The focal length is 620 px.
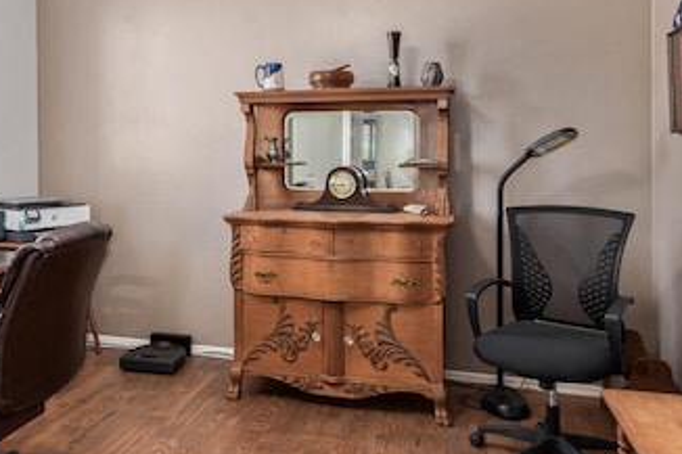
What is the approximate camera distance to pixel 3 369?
1.90 metres

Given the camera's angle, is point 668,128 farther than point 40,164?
No

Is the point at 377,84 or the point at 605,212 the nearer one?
the point at 605,212

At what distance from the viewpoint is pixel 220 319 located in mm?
3951

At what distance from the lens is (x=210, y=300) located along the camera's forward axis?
3954 mm

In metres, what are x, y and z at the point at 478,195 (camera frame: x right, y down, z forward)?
(0.74, -0.19, 3.54)

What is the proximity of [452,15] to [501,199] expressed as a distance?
1057mm

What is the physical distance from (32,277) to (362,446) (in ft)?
5.56

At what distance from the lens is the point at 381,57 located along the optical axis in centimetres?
356

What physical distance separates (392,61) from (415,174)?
2.11 feet

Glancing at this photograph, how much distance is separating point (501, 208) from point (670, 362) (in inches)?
39.3

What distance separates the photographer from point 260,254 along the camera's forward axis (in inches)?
128

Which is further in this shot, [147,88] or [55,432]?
[147,88]

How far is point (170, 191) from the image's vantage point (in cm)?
392

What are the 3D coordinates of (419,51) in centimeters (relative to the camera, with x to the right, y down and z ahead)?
(44, -101, 352)

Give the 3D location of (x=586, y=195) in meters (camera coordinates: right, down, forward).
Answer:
(1.27, -0.18, 3.45)

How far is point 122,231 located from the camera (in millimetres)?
4016

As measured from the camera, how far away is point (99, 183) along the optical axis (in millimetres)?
4023

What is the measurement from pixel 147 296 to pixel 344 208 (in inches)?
59.5

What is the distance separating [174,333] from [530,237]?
227cm

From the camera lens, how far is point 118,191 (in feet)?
13.1
